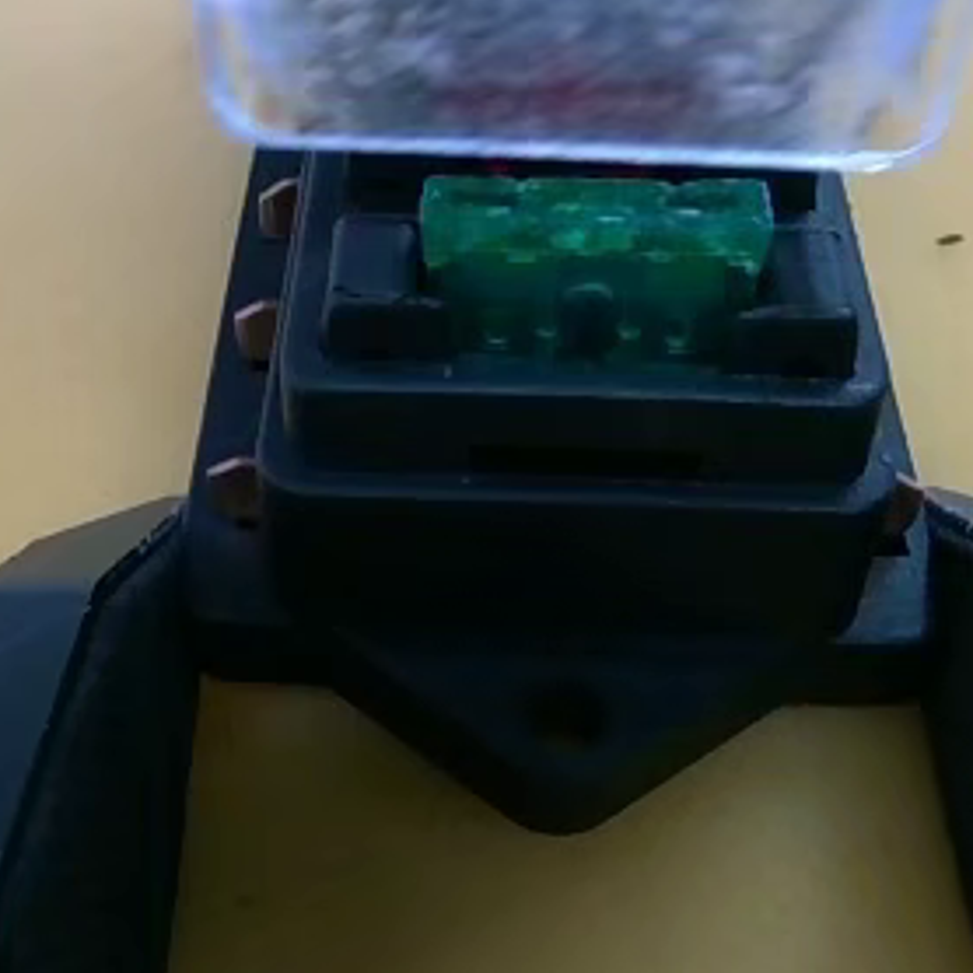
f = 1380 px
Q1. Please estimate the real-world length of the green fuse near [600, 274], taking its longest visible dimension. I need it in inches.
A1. around 0.8 inches

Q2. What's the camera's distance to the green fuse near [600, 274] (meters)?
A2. around 0.084 meters

